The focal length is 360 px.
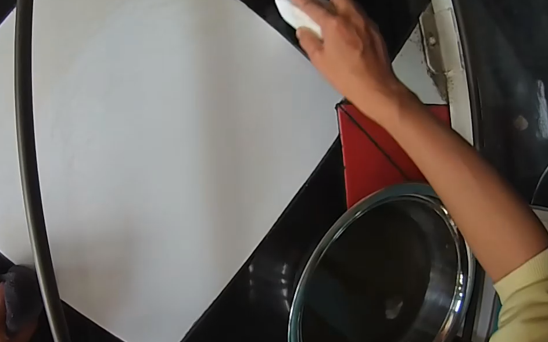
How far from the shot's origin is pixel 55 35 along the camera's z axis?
322mm

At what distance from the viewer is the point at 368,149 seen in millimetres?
452

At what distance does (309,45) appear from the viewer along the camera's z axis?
353 millimetres

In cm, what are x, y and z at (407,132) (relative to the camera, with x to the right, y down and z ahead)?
(11.9, -3.5, 30.2)

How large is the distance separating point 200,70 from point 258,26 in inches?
3.51

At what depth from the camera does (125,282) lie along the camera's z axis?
347mm

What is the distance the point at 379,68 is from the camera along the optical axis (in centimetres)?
32.2

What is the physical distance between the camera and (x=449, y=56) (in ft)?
1.601

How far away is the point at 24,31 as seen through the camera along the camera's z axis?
0.238 meters

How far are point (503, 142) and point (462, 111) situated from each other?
0.263ft

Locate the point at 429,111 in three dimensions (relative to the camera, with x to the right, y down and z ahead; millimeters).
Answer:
(151, -59, 321)

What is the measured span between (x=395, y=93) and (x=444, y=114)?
0.252 metres

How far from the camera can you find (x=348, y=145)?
0.447 m

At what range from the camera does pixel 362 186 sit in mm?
453

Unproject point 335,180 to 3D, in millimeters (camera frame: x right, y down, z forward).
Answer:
(78, 11, 450)
